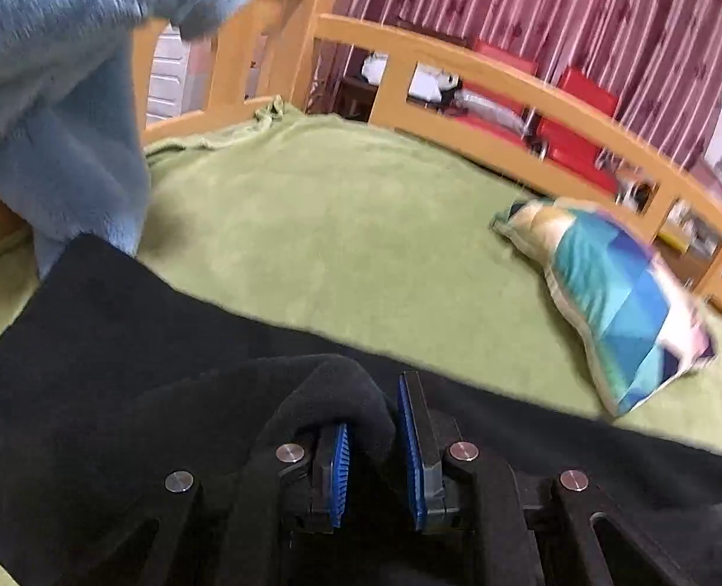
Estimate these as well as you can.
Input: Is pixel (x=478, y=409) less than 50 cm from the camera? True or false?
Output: True.
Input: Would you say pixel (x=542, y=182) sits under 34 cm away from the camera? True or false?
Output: False.
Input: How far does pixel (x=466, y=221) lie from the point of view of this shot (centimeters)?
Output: About 53.4 cm.
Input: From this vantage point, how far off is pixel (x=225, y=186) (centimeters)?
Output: About 43.8 cm.
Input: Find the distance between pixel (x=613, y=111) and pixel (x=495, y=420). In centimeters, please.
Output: About 196.7 cm.
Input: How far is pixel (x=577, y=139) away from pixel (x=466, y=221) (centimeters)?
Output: About 152.0 cm.
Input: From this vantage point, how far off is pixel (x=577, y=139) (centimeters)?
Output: About 150.5 cm.
